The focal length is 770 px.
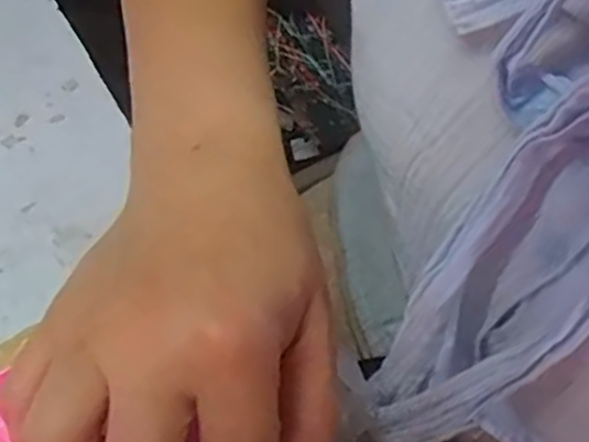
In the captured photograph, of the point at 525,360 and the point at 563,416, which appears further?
the point at 563,416

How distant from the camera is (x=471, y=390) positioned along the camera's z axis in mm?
244

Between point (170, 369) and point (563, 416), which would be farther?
point (563, 416)

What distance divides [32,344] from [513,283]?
0.496 feet

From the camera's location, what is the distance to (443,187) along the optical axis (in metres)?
0.26

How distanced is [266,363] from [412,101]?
0.10 m

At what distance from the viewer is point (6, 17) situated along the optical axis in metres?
0.44

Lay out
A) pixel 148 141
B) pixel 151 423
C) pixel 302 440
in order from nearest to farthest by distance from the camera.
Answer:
pixel 151 423, pixel 302 440, pixel 148 141

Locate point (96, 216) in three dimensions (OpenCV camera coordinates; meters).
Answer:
(-0.094, -0.002, 0.360)

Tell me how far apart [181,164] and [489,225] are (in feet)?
0.34

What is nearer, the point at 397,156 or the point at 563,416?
the point at 563,416

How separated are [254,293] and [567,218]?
9.3 centimetres

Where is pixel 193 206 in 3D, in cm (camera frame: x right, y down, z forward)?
(-3.2, -0.5, 24.4)

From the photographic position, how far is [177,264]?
229 mm

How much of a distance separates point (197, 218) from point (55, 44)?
0.782 feet

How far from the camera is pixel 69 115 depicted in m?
0.40

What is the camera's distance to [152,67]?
30.7 cm

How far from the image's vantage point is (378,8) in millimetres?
276

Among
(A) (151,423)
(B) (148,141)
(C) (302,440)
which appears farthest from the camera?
(B) (148,141)

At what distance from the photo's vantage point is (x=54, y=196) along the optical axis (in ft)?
1.20

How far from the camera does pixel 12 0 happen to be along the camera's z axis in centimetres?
44.8

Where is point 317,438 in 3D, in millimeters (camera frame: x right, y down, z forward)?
(7, 66, 242)

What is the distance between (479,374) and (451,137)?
0.07 meters
